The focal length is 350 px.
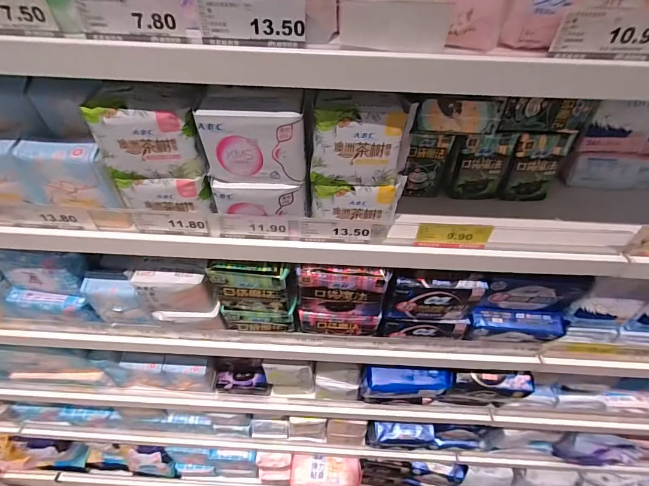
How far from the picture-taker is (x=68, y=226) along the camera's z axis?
18.19 inches

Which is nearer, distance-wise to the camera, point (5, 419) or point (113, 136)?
point (113, 136)

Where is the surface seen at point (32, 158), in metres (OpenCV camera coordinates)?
(-0.326, -0.094, 0.393)

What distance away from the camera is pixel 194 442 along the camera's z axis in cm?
104.3

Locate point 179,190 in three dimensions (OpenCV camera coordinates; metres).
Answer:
(-0.170, -0.062, 0.412)

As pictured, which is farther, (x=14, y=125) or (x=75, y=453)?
(x=75, y=453)

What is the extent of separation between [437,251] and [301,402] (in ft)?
1.66

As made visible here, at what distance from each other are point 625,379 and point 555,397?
0.14 metres

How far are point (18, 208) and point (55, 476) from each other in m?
1.31

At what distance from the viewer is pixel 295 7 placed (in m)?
0.28

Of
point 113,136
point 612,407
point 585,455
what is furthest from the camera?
point 585,455

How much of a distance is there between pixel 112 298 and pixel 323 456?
0.81 metres

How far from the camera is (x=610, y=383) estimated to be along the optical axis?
0.76 metres

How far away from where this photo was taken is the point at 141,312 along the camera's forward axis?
1.940 ft

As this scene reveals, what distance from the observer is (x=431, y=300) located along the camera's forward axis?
510 mm

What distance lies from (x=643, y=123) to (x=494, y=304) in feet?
1.12

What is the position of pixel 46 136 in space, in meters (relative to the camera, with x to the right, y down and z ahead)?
(-0.338, -0.130, 0.427)

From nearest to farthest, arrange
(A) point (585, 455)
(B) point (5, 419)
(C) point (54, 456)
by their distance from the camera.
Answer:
(A) point (585, 455)
(B) point (5, 419)
(C) point (54, 456)

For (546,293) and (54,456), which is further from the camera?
(54,456)

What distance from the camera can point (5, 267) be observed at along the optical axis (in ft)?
1.83

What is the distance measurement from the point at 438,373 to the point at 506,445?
0.46 m

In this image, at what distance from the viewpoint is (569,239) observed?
1.522 feet

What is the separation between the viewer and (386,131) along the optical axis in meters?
0.35
